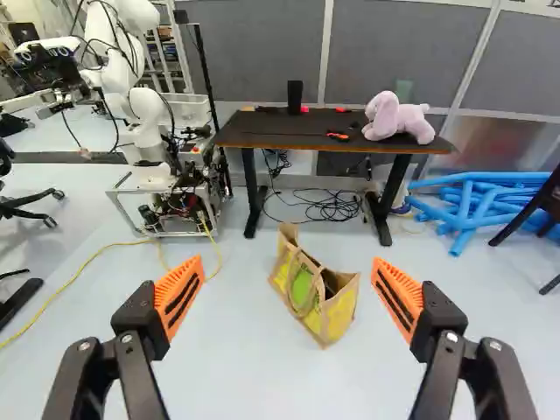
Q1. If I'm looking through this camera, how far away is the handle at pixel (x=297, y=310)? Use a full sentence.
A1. Measured from the camera, the handle at pixel (x=297, y=310) is 95 cm away.

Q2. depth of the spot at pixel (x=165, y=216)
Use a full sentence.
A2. From where the picture was taken, the spot at pixel (x=165, y=216) is about 135 cm away.

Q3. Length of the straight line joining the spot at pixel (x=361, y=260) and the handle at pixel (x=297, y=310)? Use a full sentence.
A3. The distance of the spot at pixel (x=361, y=260) from the handle at pixel (x=297, y=310) is about 52 cm.

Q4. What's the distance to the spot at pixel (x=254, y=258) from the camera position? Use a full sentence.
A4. The estimated depth of the spot at pixel (x=254, y=258) from the camera is 125 cm.

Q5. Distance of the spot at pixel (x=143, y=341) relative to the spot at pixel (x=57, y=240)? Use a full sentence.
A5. From the spot at pixel (x=57, y=240) to the spot at pixel (x=143, y=341) it is 191 cm.

